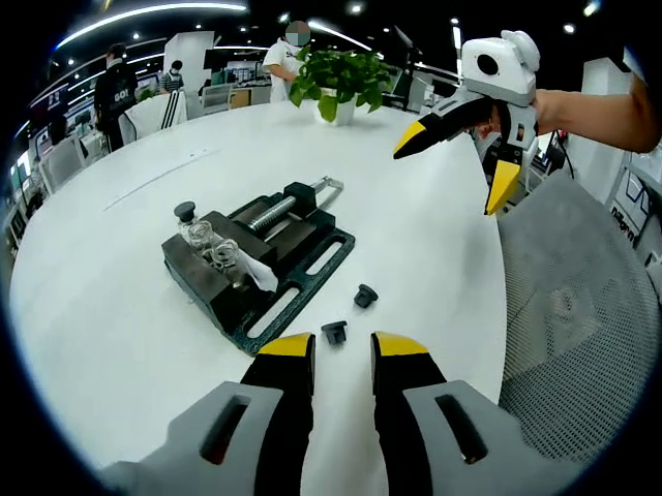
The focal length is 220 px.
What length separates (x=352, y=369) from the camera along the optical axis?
131mm

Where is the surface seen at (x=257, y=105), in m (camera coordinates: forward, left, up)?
(1.040, 0.478, 0.793)

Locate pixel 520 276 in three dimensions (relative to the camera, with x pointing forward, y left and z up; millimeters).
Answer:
(209, -237, -46)

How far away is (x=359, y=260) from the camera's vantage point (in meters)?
0.21

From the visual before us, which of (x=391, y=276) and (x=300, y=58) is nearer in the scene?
(x=391, y=276)

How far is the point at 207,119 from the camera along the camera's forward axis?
0.75 metres

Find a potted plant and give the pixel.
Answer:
[341, 78]

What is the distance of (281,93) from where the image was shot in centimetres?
128.8

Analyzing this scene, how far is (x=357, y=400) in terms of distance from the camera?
114 mm

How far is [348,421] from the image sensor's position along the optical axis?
0.334 feet

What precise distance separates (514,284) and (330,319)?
23.7 cm

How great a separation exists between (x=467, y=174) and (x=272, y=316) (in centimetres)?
57.3

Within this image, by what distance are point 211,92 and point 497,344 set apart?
11.136ft

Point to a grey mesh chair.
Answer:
[579,311]

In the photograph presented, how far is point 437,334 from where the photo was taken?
15.6 cm

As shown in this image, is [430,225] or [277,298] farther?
[430,225]

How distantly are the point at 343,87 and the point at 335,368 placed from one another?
2.319ft

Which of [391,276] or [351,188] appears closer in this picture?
[391,276]

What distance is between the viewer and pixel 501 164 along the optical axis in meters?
0.14
